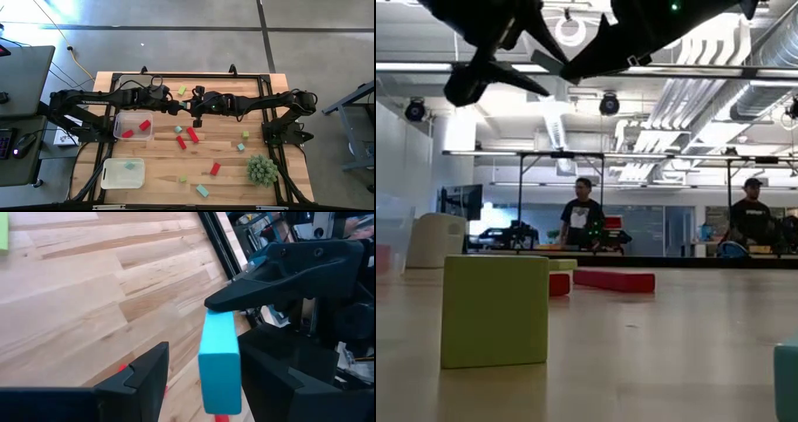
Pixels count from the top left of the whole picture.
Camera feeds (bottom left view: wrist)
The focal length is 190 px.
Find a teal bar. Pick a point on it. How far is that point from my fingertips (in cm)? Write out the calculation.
Where the fingertips would meet: pixel (205, 351), depth ≈ 11.0 cm
Teal bar: pixel (220, 362), depth ≈ 8.0 cm
Forward = object depth − fingertip depth = 8.0 − 11.0 = -3.0 cm
Right of the fingertips ≈ 0.4 cm
Down from the fingertips ≈ -0.1 cm
Total distance = √(forward² + right² + down²) = √((-3.0)² + 0.4² + (-0.1)²) = 3.0 cm
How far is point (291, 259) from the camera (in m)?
0.141
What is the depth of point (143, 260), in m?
0.382
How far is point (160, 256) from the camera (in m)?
0.416
